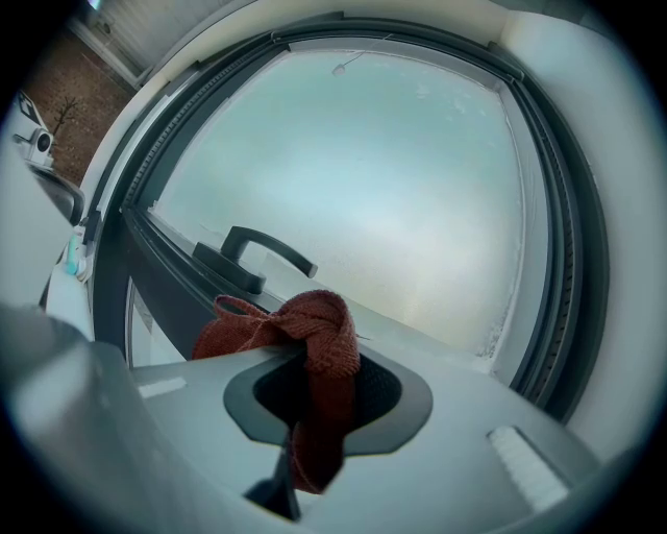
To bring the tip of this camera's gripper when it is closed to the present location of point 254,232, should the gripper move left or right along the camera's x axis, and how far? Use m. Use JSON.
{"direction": "left", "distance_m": 0.080}

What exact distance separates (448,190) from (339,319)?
22.6cm

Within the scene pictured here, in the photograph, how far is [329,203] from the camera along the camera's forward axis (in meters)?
0.196

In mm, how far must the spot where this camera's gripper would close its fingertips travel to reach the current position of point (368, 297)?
84

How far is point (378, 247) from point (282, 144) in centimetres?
23.2

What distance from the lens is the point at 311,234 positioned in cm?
19.4

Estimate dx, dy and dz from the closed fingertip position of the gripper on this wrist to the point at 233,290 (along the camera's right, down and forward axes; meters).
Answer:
(-0.095, -0.023, 0.039)

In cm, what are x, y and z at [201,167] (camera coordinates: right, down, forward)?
(-28.7, -20.4, 25.4)

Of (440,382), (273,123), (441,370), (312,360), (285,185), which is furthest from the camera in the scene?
(273,123)

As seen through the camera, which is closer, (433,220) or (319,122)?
(433,220)

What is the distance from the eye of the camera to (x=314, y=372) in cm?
7.3

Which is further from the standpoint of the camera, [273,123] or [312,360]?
[273,123]

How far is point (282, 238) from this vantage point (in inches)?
7.77

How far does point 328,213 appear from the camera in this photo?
0.195 m

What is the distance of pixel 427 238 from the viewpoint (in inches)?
6.92

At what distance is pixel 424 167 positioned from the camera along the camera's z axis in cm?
18.8

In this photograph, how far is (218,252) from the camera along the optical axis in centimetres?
16.5

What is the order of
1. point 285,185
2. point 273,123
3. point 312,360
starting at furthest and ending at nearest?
point 273,123 > point 285,185 > point 312,360

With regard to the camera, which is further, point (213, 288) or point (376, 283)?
point (376, 283)

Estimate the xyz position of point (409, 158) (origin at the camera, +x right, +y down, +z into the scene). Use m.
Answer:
(0.110, -0.149, 0.192)

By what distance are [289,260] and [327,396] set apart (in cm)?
11.2

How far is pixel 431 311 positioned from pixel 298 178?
0.809 ft

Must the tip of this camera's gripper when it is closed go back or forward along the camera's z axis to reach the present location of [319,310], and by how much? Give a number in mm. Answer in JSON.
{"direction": "back", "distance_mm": 24}

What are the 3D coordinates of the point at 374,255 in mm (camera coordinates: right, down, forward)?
(49, -7, 181)

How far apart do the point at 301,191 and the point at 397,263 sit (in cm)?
15.6

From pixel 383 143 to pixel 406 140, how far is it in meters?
0.041

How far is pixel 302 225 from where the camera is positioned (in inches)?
7.74
